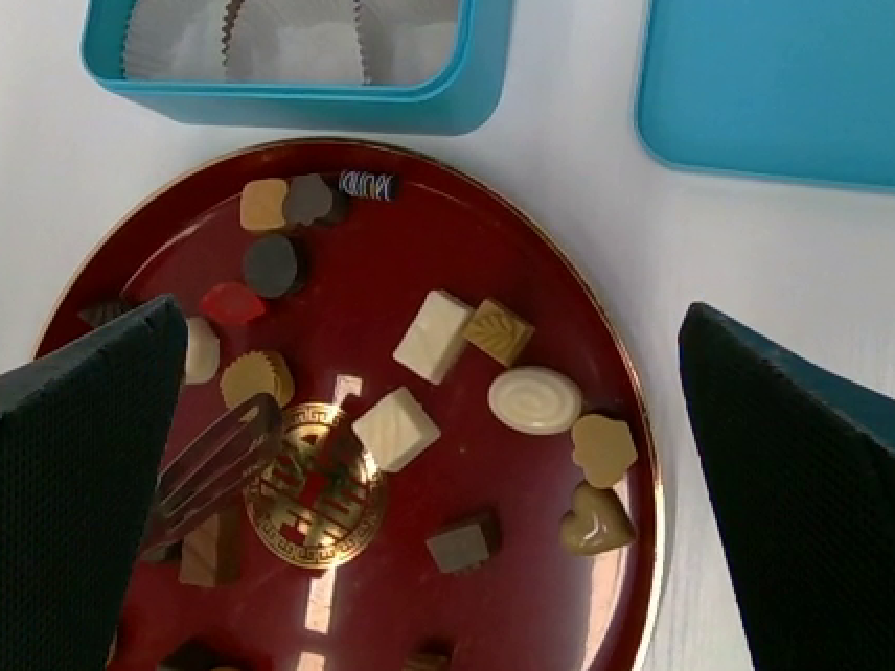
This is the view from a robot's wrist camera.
How big is the sideways gap from the hand to the gold emblem at (x=318, y=498), and which way?
a: 5.2 cm to the right
b: 5.2 cm to the left
=> b: 5.2 cm to the left
Relative to my gripper, is the red plate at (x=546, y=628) on the left or the right?
a: right
b: left
=> a: right
What's the approach distance from the fingertips to the teal box at (x=448, y=105)?
a: 16.5 cm
b: 7.5 cm
c: 3.4 cm
d: 1.6 cm
=> a: 16.5 cm
How far forward until the jaws are level with the gold emblem at (x=318, y=498)?
a: 5.4 cm
b: 8.0 cm
=> a: 5.4 cm
Give the lateral move that would center the gripper on the teal box at (x=448, y=105).
=> 0.4 cm to the right
